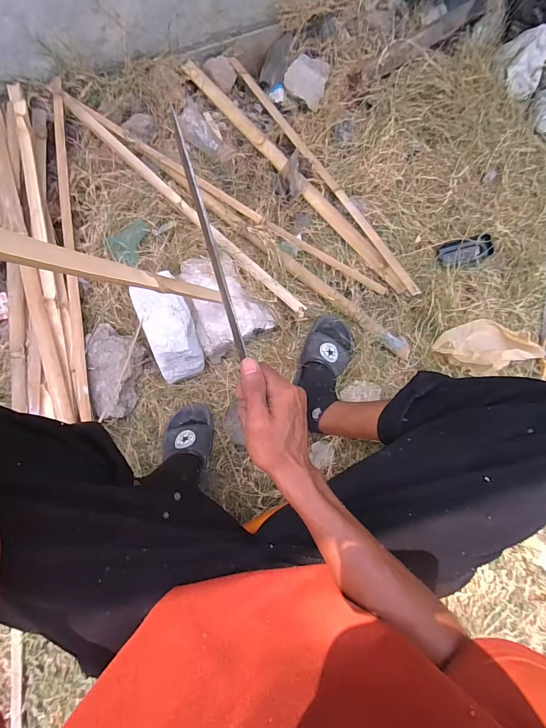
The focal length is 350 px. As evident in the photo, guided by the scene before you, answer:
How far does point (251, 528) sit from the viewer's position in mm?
509

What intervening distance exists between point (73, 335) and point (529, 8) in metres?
1.271

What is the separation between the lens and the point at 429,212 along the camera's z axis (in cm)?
80.1

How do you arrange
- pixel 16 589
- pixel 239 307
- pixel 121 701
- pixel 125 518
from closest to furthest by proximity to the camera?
pixel 121 701, pixel 16 589, pixel 125 518, pixel 239 307

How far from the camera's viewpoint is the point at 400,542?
417mm

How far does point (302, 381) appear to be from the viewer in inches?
29.10

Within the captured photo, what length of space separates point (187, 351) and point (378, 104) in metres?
0.697

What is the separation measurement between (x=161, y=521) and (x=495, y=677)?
312 mm

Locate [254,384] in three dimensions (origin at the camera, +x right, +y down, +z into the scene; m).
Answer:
(-0.017, 0.018, 0.322)

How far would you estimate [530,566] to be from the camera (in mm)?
704

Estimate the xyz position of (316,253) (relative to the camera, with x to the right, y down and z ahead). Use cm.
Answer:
(9.3, -24.0, 77.7)

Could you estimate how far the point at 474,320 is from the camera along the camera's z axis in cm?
79.5

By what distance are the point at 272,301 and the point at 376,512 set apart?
44.4 cm

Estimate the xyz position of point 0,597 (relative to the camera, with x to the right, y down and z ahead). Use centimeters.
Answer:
(-21.6, 18.5, 27.2)

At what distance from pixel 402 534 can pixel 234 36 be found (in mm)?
1113

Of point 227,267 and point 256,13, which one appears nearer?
point 227,267

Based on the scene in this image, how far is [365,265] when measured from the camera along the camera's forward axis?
0.781 meters

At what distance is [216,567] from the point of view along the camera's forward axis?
1.261 ft

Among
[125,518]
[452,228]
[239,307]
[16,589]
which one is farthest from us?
[452,228]

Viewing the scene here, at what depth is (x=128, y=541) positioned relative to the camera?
1.164ft

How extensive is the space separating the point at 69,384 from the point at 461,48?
115.0cm

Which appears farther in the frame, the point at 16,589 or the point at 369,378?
the point at 369,378
